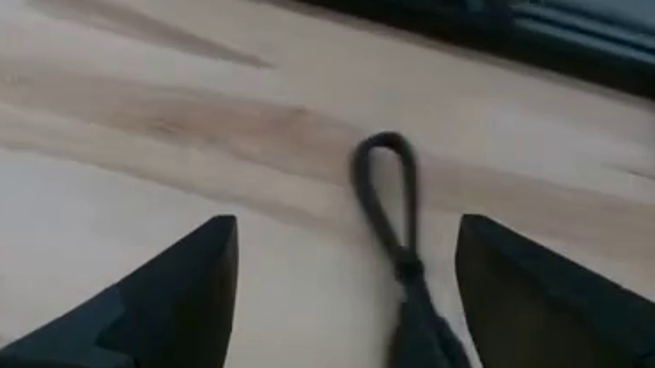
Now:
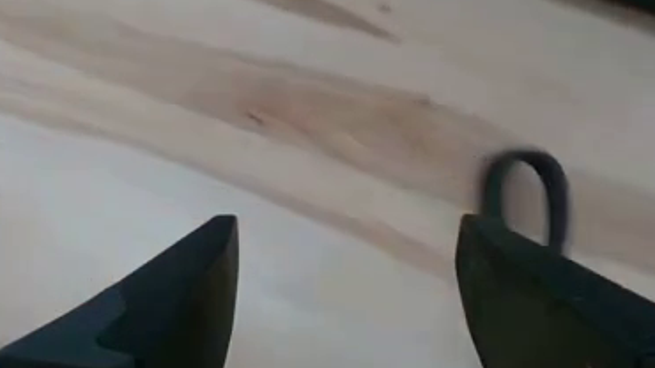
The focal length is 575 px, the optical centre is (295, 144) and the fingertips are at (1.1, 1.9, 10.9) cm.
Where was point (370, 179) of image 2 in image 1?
[266, 169]
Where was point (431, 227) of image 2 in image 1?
[316, 201]
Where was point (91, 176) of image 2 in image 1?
[25, 183]
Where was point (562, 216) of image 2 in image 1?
[415, 184]
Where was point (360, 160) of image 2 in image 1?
[256, 156]
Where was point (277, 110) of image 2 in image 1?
[184, 124]
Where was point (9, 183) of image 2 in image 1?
out of view
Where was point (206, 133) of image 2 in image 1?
[126, 144]
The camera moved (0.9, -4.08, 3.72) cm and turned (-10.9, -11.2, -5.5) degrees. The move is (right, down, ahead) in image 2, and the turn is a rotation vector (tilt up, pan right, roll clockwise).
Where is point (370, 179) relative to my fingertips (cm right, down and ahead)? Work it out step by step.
In image 1: (266, 169)
Lens distortion: small
With the camera's turn undone = (266, 169) rotated by (10.9, 11.2, 5.5) degrees = (383, 61)
Disparity in y = 61 − 179 = -118 px
Pixels from centre = 61 − 144 = -83 px
Depth = (focal length × move down − pixels from centre × move ahead) ÷ disparity = (575 × (-4.08) − (-83) × 3.72) ÷ (-118) = (-2346 − (-308.76)) ÷ (-118) = -2037.24 ÷ (-118) = 17.3 cm
Right of the camera = (x − centre x) × depth ÷ focal length = (370 − 295) × 17.3 ÷ 575 = 2.3 cm
Down from the camera = (y − centre y) × depth ÷ focal length = (179 − 144) × 17.3 ÷ 575 = 1.1 cm
Offset = (right, down, depth) − fingertips = (2.3, 1.1, 17.3) − (1.1, 1.9, 10.9) = (1.2, -0.8, 6.4) cm
Would the fingertips close on that exact spot? no
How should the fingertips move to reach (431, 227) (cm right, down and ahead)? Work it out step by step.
In image 1: (316, 201)
Lens distortion: small
With the camera's turn undone = (316, 201) rotated by (10.9, 11.2, 5.5) degrees = (430, 98)
Disparity in y = 98 − 227 = -129 px
Pixels from centre = 98 − 144 = -46 px
Depth = (focal length × move down − pixels from centre × move ahead) ÷ disparity = (575 × (-4.08) − (-46) × 3.72) ÷ (-129) = (-2346 − (-171.12)) ÷ (-129) = -2174.88 ÷ (-129) = 16.9 cm
Right of the camera = (x − centre x) × depth ÷ focal length = (431 − 295) × 16.9 ÷ 575 = 4.0 cm
Down from the camera = (y − centre y) × depth ÷ focal length = (227 − 144) × 16.9 ÷ 575 = 2.4 cm
Offset = (right, down, depth) − fingertips = (4.0, 2.4, 16.9) − (1.1, 1.9, 10.9) = (2.9, 0.5, 6.0) cm
Would the fingertips close on that exact spot? no
